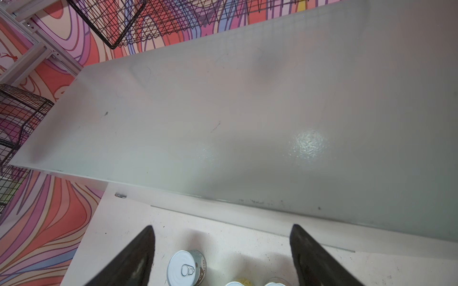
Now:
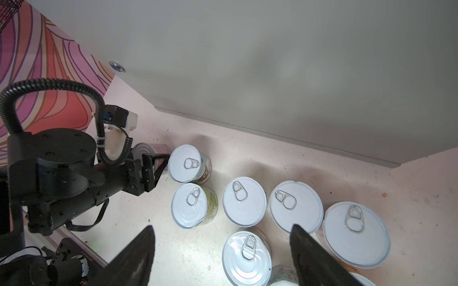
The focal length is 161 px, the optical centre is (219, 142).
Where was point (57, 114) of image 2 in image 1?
[59, 220]
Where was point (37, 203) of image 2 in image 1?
moved
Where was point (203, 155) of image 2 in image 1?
[197, 255]
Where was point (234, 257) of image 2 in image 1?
out of view
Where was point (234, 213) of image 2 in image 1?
out of view
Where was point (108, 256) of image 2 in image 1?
out of view
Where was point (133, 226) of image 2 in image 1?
out of view
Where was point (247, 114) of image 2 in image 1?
[229, 221]
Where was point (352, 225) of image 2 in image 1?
out of view
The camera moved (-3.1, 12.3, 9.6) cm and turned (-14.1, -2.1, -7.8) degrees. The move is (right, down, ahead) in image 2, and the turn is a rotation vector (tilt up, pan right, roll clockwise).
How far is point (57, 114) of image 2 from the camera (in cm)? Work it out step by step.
In image 1: (59, 220)
Lens distortion: small, but non-square pixels can throw off triangulation
Depth by eye ≈ 52.8 cm
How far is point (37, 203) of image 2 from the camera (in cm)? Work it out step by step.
In image 1: it moved, so can't triangulate
Depth by eye ≈ 18.3 cm
